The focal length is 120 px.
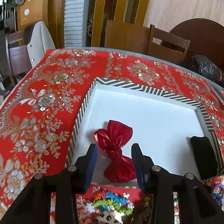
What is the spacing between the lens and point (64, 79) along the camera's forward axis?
317mm

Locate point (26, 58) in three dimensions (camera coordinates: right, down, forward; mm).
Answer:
(-683, -435, 649)

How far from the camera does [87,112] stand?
235 mm

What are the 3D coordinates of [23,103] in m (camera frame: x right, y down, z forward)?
(-0.237, -0.025, 0.239)

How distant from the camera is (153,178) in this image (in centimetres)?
6.9

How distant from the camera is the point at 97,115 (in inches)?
9.45

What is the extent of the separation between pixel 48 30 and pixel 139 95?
102.1cm

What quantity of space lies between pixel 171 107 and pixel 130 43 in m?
0.777

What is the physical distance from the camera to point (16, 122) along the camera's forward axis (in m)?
0.200

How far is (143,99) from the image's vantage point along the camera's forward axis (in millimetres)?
290

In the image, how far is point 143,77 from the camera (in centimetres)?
37.5

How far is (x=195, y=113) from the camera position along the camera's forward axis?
0.954ft

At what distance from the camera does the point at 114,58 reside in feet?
1.460

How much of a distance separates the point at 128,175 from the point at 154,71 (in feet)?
1.329

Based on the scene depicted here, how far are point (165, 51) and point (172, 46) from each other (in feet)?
0.577

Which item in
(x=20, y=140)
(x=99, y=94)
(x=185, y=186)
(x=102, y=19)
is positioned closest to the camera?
(x=185, y=186)

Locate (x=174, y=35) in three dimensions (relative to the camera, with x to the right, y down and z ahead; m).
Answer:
(0.499, -0.630, 0.684)

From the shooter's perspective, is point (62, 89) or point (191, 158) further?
point (62, 89)

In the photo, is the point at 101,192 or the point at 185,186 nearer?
the point at 185,186

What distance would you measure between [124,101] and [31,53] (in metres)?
0.849

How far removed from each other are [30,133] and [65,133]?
0.082 meters

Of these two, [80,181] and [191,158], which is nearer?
[80,181]

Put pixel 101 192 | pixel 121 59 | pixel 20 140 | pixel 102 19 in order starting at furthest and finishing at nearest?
pixel 102 19
pixel 121 59
pixel 20 140
pixel 101 192
